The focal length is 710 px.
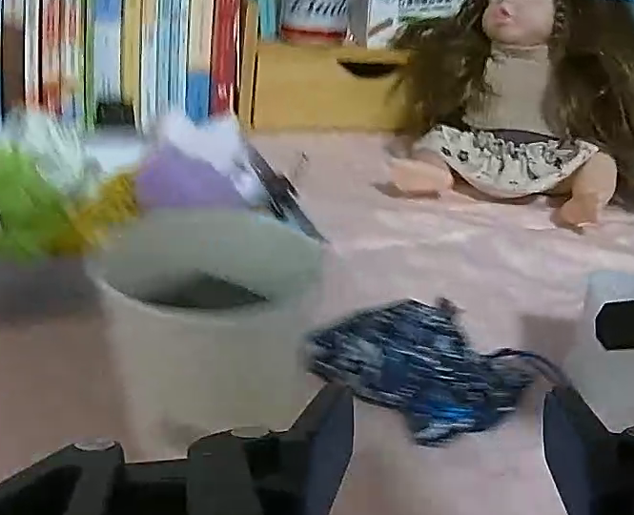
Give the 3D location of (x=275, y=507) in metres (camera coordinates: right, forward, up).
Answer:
(-0.007, 0.099, -0.036)

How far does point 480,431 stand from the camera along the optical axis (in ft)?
0.96

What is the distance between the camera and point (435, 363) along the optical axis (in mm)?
299

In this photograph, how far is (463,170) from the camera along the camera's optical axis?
55.6 cm

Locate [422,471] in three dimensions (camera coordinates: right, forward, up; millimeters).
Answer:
(40, 271, -85)

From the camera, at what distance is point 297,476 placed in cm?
10.1

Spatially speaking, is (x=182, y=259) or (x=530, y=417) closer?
(x=182, y=259)

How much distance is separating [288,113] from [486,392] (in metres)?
0.45

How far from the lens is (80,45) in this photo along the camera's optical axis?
63.5 centimetres

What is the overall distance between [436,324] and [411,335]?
0.02 meters

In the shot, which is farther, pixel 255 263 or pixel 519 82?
pixel 519 82

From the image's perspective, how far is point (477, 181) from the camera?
0.55 metres

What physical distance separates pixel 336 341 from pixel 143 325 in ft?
0.44

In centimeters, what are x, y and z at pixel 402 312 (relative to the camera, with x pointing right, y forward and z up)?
(3.9, 33.0, -2.5)

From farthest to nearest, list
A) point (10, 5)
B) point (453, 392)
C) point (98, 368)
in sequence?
point (10, 5)
point (98, 368)
point (453, 392)

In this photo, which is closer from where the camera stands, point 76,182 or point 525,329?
point 525,329

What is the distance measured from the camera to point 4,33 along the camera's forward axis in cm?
60.0

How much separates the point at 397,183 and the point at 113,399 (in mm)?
303

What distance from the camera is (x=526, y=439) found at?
29.1cm

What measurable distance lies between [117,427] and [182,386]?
88 millimetres

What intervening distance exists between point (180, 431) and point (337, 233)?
273mm

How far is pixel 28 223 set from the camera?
35.2cm

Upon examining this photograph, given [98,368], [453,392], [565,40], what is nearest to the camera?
[453,392]
